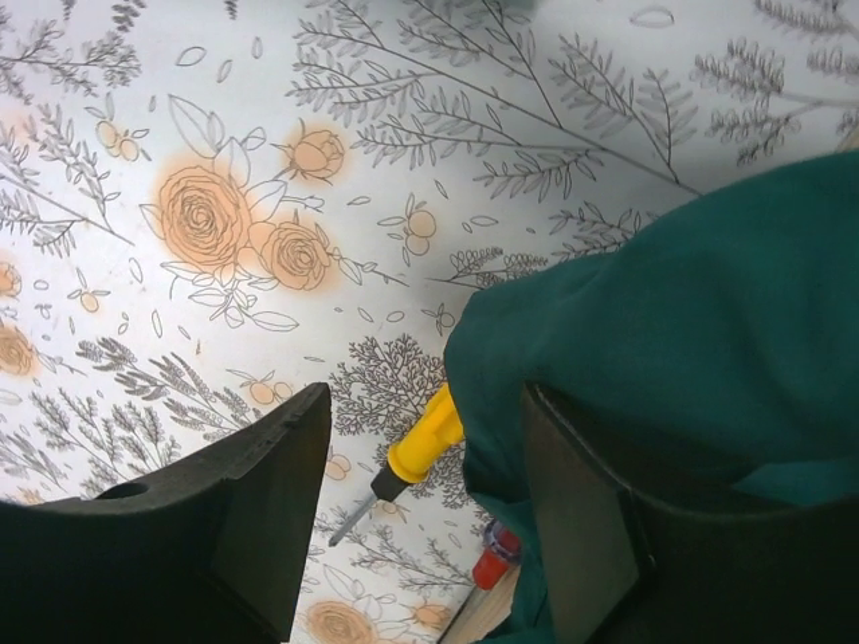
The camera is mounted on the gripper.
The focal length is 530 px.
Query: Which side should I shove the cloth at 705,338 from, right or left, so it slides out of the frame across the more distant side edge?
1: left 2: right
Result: 2
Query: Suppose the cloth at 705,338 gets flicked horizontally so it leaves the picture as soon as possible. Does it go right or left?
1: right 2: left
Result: 1
